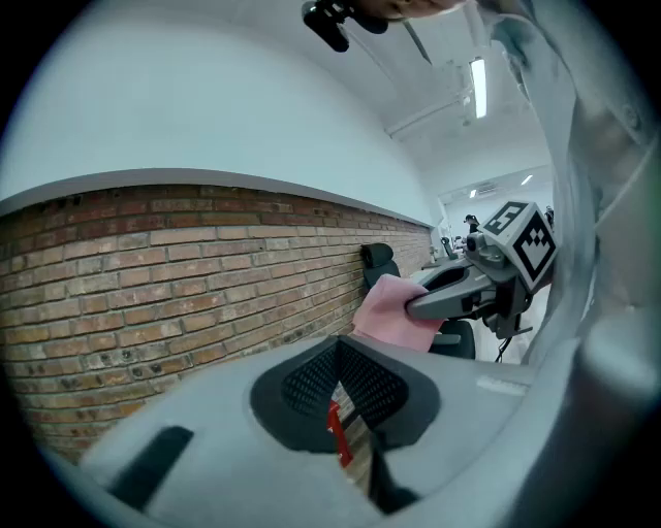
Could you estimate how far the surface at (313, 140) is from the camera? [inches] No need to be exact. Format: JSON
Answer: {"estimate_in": 28}
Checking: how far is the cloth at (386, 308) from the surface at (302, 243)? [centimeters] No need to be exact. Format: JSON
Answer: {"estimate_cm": 62}
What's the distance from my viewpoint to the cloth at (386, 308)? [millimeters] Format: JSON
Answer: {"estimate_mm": 189}
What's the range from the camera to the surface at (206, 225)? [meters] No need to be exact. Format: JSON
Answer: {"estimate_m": 0.46}
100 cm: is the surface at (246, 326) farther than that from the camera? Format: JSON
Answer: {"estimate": false}
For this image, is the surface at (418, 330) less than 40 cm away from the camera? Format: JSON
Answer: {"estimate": true}
